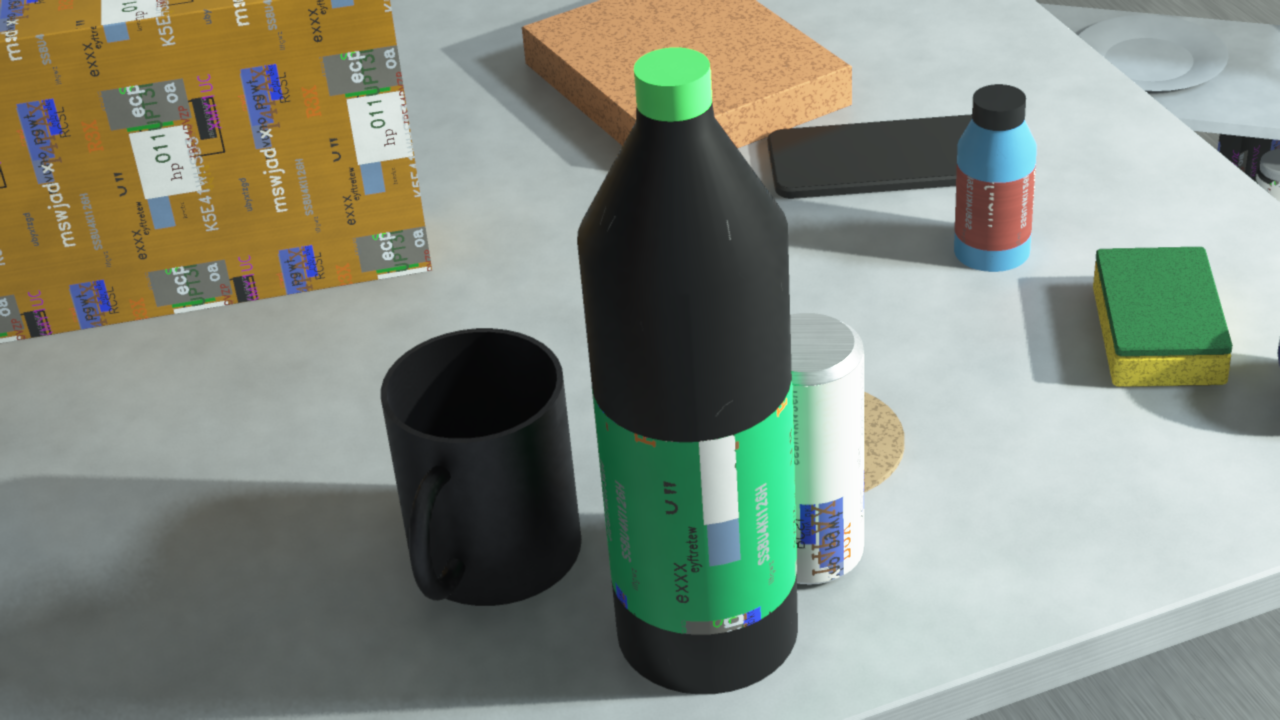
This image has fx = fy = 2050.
Along the camera's viewing axis, the phone at (866, 156) is 1.301 m out.
Of the bottle at (692, 391) and pixel (595, 469), the more remote from the camera is pixel (595, 469).
The sponge at (1161, 317) lies at roughly 1.118 m from the camera.
The camera sees pixel (121, 496) at a depth of 1.099 m.
The camera's distance to pixel (345, 57) comes out to 1.149 m.
distance from pixel (1171, 435) to the sponge at (1161, 317) is roughly 0.072 m
Comparing how far pixel (465, 627) and pixel (69, 385) are from the camera, the nearer is pixel (465, 627).
Pixel (94, 272) has a depth from the camera of 1.200 m.
